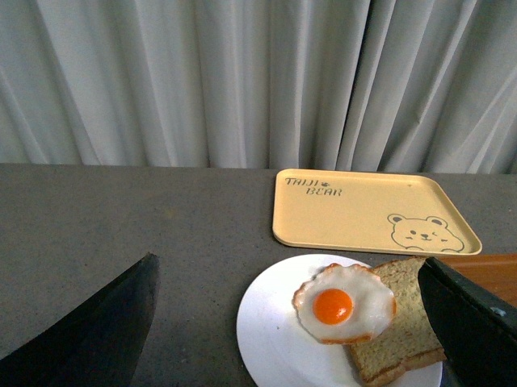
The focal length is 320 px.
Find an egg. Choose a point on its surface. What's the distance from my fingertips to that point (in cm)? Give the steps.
Where the fingertips would meet: pixel (286, 265), depth ≈ 10.2 cm
Egg: pixel (343, 305), depth ≈ 33.0 cm
Forward = object depth − fingertip depth = 33.0 − 10.2 = 22.8 cm
Right of the fingertips ≈ 7.9 cm
Down from the fingertips ≈ 8.9 cm
Distance = √(forward² + right² + down²) = √(22.8² + 7.9² + 8.9²) = 25.7 cm
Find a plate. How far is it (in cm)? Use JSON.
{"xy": [275, 330], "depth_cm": 35.2}
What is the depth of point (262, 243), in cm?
48.3
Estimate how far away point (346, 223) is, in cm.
53.0
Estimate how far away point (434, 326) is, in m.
0.091
